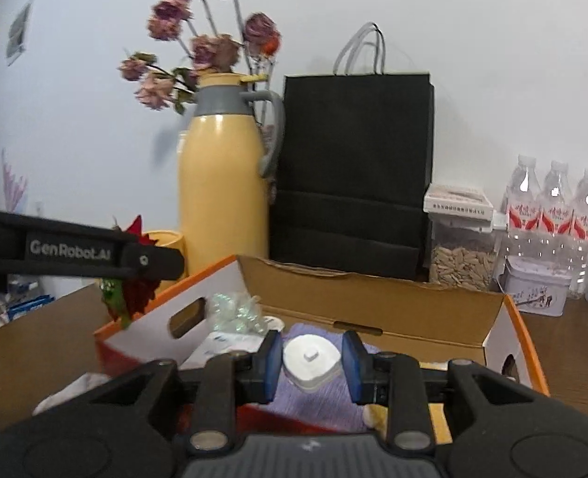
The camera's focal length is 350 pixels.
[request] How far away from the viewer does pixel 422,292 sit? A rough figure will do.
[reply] 36cm
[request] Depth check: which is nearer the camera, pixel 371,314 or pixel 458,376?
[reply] pixel 458,376
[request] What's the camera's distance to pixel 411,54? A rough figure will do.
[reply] 54cm
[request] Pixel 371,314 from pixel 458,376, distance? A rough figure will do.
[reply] 32cm
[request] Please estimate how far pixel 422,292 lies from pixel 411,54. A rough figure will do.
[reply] 44cm
